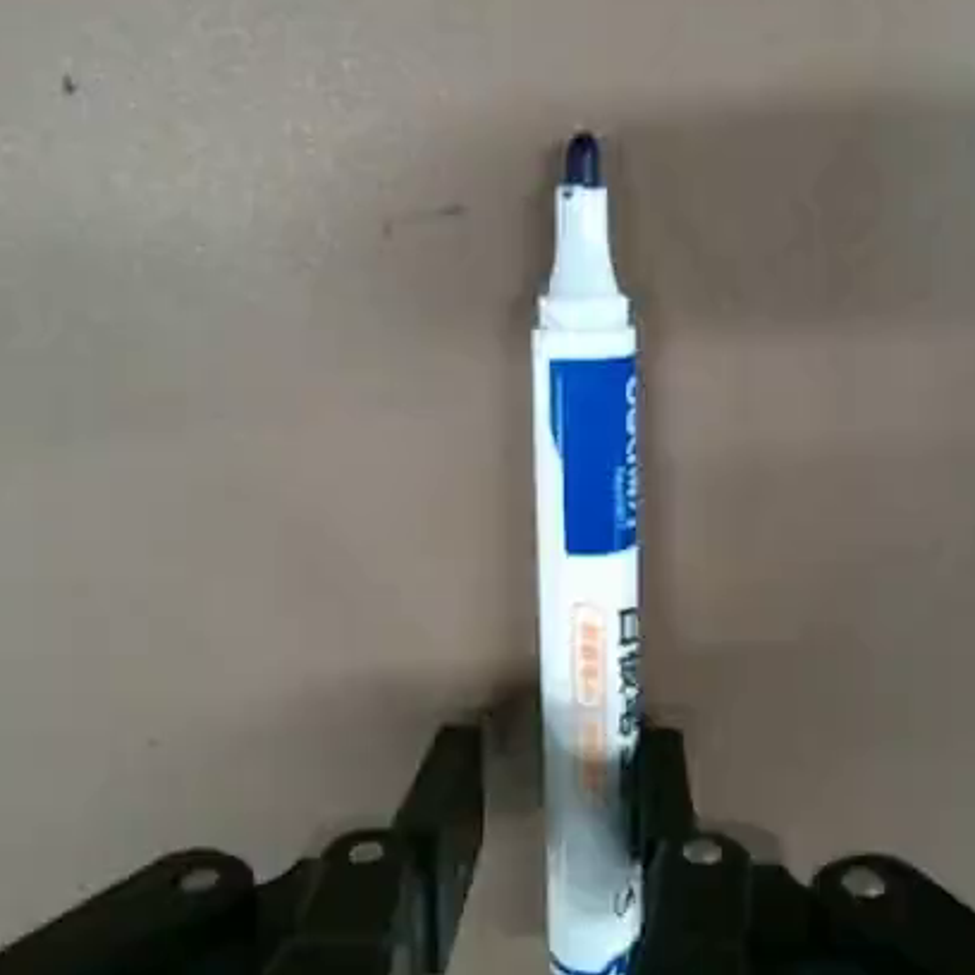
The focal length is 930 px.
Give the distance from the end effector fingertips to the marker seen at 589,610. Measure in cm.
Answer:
3.8 centimetres.
